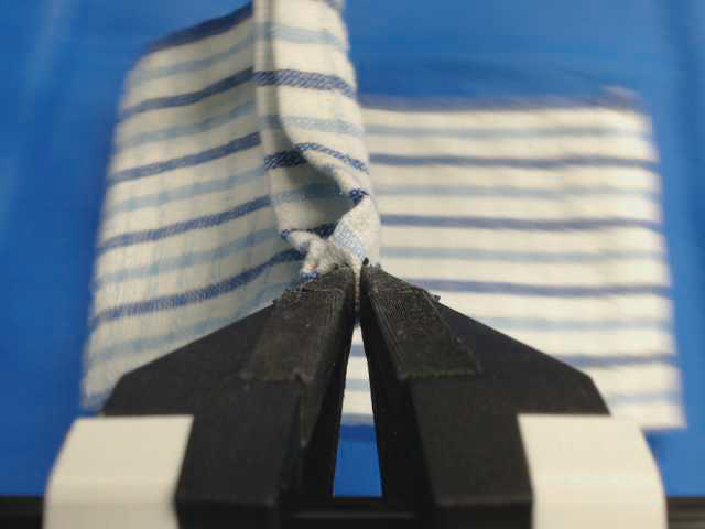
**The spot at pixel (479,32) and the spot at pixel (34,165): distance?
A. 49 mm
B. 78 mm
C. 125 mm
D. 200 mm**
D

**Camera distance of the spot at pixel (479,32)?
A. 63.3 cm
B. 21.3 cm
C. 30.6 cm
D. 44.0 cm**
C

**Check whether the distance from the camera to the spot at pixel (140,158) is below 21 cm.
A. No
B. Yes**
A

